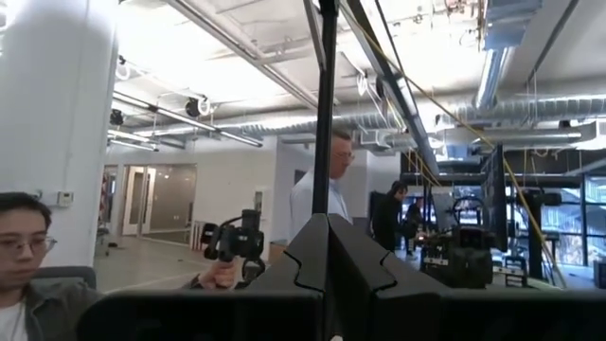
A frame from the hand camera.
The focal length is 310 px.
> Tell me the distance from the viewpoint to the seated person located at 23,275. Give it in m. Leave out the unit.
0.75
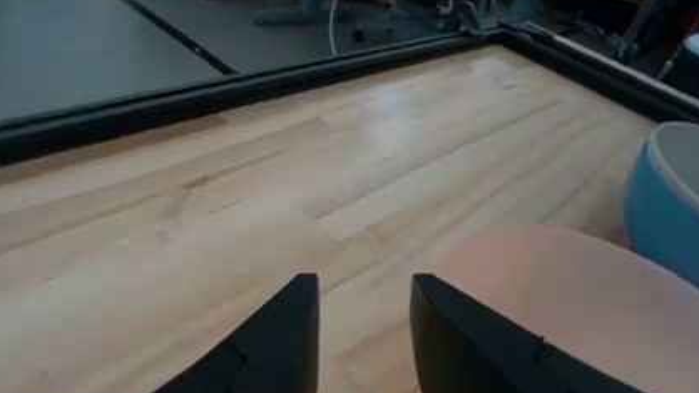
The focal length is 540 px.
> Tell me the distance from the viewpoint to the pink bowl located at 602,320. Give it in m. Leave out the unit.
0.31
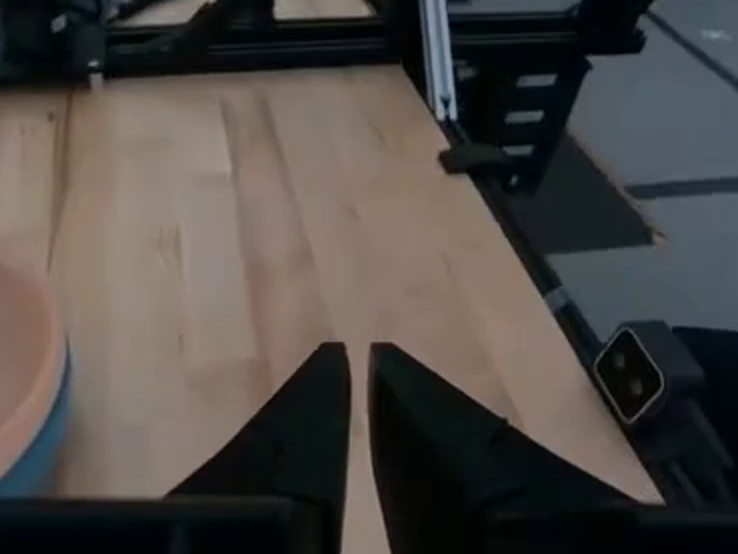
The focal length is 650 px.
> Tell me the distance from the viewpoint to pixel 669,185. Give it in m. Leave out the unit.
2.15
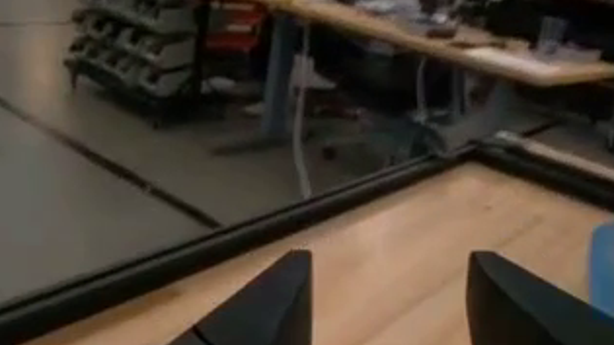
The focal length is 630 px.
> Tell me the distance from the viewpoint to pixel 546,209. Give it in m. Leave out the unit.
0.68
